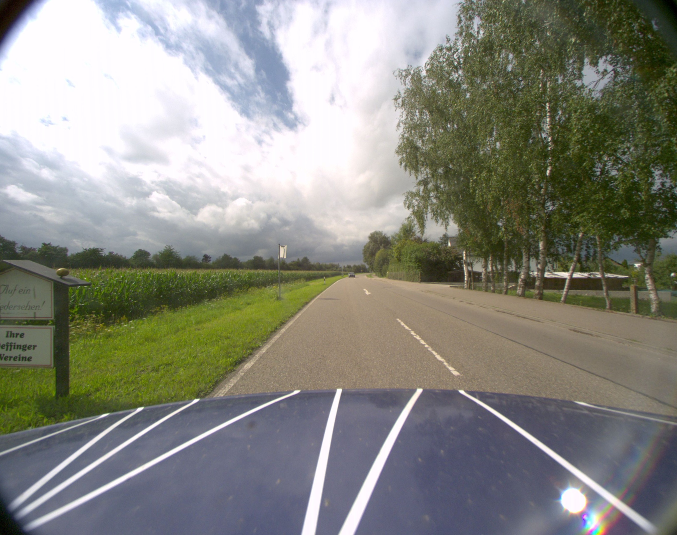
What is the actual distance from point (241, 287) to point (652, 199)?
2120 centimetres

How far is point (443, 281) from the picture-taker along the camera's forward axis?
2525 cm

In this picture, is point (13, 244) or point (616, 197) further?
point (13, 244)

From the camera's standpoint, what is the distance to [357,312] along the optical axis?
9085mm

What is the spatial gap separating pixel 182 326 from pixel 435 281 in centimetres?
2362

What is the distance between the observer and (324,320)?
784 centimetres

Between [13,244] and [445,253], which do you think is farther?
[13,244]

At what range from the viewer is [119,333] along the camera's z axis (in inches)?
262

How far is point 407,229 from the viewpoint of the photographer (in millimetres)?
38993

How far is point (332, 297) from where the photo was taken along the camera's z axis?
14.7 m

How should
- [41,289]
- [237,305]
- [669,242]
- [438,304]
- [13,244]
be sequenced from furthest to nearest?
[13,244]
[237,305]
[438,304]
[669,242]
[41,289]

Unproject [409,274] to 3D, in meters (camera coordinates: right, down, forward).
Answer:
(8.53, 0.53, 29.21)

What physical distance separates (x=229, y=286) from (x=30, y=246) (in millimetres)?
109156

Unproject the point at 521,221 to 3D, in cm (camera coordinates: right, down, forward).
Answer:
(629, -167, 824)

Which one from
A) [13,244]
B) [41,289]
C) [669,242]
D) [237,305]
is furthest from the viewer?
[13,244]

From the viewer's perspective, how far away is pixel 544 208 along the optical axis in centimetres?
976

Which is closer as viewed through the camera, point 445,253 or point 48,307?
point 48,307

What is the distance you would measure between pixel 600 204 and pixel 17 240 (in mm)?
115087

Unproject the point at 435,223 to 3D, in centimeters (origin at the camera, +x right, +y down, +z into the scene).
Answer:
(612, -300, 1516)

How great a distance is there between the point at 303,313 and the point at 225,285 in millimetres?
10181

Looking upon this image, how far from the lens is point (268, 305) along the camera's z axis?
11.9 m

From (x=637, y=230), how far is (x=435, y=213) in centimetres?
991

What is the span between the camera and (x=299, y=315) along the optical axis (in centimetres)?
888
